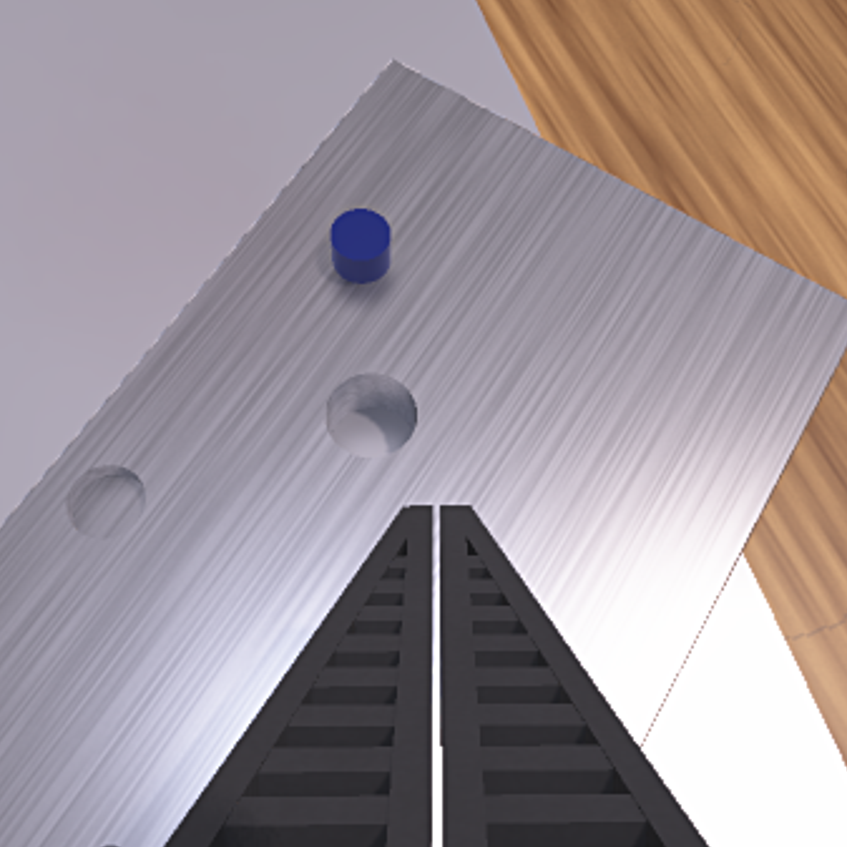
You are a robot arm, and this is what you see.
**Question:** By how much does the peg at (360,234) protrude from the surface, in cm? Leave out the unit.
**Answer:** 0.8

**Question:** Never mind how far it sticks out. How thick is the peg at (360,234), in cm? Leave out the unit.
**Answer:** 1.1

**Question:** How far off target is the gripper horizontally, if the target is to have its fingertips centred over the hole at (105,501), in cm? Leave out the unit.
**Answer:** 5.7

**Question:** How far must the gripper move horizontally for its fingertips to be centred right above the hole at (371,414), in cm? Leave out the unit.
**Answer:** 4.0

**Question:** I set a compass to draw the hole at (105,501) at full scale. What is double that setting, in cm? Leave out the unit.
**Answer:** 1.3

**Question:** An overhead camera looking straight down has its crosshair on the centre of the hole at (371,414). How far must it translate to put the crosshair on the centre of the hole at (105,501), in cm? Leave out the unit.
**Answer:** 4.6

